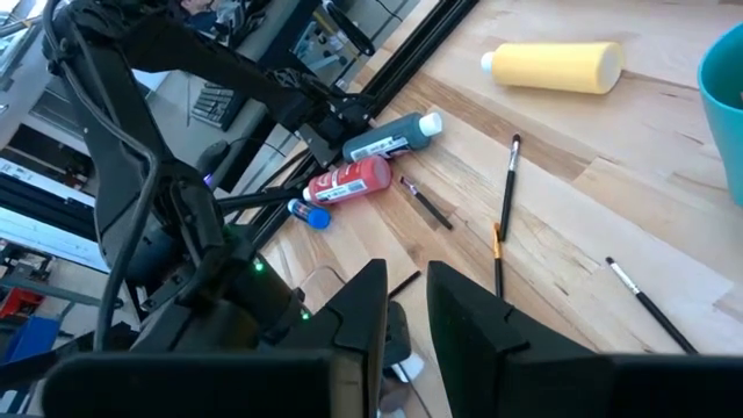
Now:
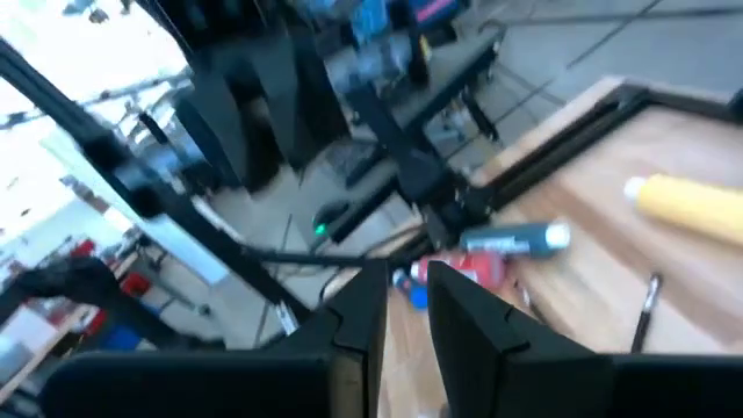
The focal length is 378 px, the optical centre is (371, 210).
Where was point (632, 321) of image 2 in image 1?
[501, 183]
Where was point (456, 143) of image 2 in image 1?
[340, 67]
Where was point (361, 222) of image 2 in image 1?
[250, 162]
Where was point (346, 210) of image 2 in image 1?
[229, 152]
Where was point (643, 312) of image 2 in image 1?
[509, 174]
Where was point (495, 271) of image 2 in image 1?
[380, 173]
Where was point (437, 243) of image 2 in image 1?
[324, 162]
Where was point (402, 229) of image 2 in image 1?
[290, 158]
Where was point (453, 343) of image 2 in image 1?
on the gripper
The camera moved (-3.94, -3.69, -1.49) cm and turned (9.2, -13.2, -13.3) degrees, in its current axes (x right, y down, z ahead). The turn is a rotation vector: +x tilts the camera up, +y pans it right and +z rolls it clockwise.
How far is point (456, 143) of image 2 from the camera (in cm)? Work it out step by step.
Same point in image 1: (340, 67)
Lens distortion: small
With the camera's turn undone = (340, 67) rotated by (-9.2, 13.2, 13.3) degrees = (452, 138)
Parallax in y = 138 - 143 = -5 px, too small to triangulate
Estimated depth ≈ 292.6 cm
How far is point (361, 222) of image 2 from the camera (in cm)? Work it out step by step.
Same point in image 1: (250, 162)
Lens distortion: small
With the camera's turn undone = (250, 162) rotated by (-9.2, 13.2, 13.3) degrees = (348, 208)
Parallax in y = 208 - 222 = -14 px
Pixels from centre = 208 - 210 = -2 px
Depth = (focal length × move down - pixels from centre × move ahead) / parallax = (378 × (-3.69) - (-2) × (-1.49)) / (-14) = (-1394.82 - 2.98) / (-14) = -1397.8 / (-14) = 99.8 cm
